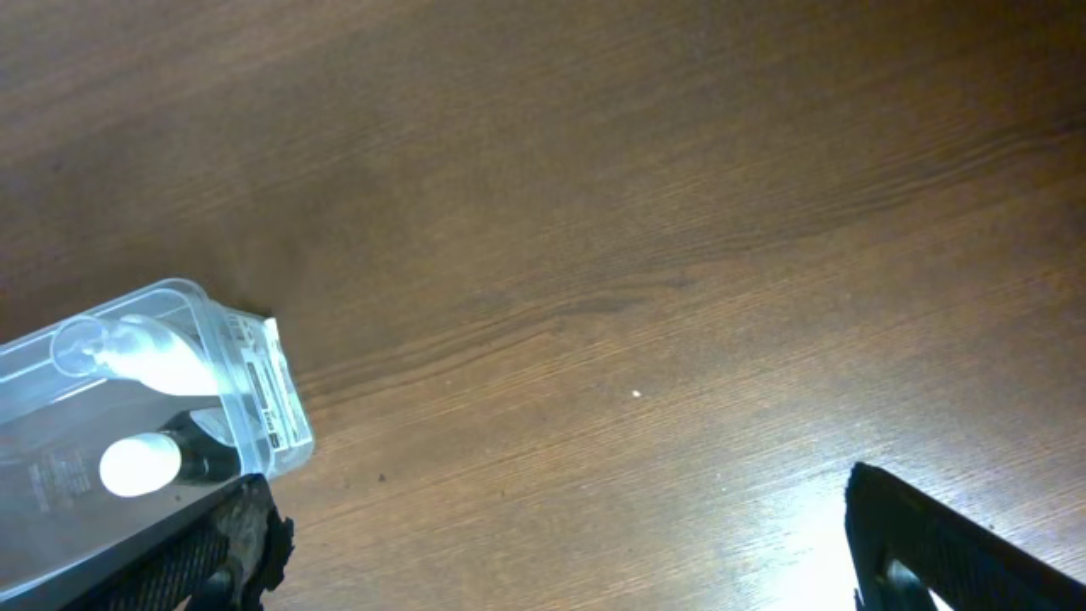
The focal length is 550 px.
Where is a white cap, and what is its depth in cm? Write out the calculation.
Position in the image: (141, 459)
Opposite edges: (134, 437), (148, 493)
Size in the image = √((148 - 134)² + (493 - 437)²) = 58 px
Physical size ≈ 3.1 cm
Depth = focal length · physical size / size in the image = 550 · 3.1 / 58 = 29.4 cm
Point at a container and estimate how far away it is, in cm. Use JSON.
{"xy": [85, 397], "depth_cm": 40.6}
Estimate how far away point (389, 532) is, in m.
0.384
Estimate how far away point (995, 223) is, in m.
0.388
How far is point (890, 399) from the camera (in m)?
0.378
